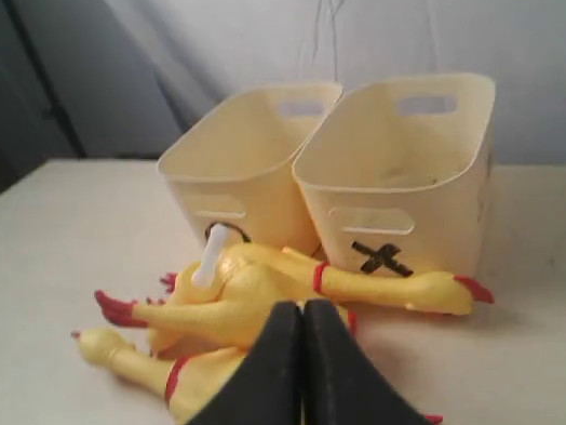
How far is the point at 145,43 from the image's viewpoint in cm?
114.3

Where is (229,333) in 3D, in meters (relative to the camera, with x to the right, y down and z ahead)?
(-0.043, 0.098, 0.438)

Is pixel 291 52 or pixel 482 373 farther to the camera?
pixel 291 52

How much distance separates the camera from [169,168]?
63.9cm

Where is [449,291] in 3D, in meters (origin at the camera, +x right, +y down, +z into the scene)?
(0.147, 0.069, 0.466)

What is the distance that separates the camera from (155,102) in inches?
52.73

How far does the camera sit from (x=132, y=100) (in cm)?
137.7

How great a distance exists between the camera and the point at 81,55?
1.342 meters

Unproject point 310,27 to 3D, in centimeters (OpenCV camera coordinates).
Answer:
(4.4, -29.2, 83.2)

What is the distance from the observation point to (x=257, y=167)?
784 millimetres

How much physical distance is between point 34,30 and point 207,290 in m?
1.181

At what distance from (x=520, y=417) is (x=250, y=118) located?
512mm

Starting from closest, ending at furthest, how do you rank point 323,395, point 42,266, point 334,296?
point 323,395 → point 334,296 → point 42,266

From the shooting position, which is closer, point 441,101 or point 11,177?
point 441,101

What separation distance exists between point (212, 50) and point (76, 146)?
1.484 feet

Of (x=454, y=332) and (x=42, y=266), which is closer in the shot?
(x=454, y=332)

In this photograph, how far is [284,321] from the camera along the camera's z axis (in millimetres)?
105

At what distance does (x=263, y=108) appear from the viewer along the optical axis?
76.3 centimetres

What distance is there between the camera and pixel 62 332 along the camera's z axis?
0.651m

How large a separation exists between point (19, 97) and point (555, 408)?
181.3 cm

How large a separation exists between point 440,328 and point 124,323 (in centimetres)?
28.3

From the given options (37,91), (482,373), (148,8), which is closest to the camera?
(482,373)

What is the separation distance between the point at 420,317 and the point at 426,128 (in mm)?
261
